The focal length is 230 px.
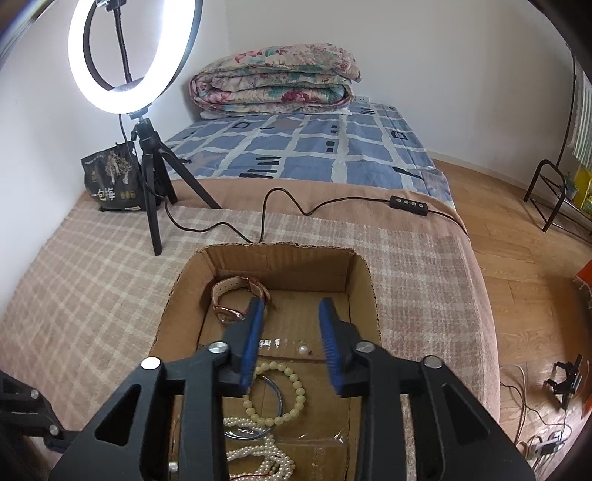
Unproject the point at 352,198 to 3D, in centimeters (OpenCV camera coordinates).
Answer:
(10.2, -7.8, 36.4)

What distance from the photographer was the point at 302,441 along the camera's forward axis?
13.7cm

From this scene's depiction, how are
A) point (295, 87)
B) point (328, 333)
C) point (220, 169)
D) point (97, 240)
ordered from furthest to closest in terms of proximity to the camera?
point (295, 87)
point (220, 169)
point (97, 240)
point (328, 333)

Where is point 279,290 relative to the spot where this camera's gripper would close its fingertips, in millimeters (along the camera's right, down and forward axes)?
(-13, 13, 118)

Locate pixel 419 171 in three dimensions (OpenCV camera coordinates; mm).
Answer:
(306, -176, 460)

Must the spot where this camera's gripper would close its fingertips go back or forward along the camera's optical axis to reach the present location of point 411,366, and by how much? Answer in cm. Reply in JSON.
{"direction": "back", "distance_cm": 6.6}

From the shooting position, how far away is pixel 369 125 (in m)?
0.734

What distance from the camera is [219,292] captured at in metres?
0.235

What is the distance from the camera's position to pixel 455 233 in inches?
11.61

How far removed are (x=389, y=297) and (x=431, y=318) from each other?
5.6 cm

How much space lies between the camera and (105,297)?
25.0cm

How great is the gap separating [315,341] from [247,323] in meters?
0.131

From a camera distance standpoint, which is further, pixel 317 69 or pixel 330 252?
pixel 317 69

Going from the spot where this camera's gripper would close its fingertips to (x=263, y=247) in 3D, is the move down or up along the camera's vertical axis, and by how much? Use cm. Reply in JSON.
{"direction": "up", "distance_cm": 3.5}

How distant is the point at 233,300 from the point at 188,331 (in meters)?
0.063

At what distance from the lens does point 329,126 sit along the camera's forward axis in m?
0.699

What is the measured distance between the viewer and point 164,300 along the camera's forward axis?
24.8cm

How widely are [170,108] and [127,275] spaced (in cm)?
86.8

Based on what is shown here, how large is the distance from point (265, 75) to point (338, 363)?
1.006 metres

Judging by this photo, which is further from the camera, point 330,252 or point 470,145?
point 470,145

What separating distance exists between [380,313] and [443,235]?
0.585 feet

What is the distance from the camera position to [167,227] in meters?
0.347

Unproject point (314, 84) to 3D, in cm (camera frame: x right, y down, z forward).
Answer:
(9.2, -63.8, 73.3)

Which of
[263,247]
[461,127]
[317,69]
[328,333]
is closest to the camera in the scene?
[328,333]

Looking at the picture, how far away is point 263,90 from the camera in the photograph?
792 millimetres

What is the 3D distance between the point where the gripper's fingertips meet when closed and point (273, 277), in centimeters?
11.2

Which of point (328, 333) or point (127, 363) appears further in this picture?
point (127, 363)
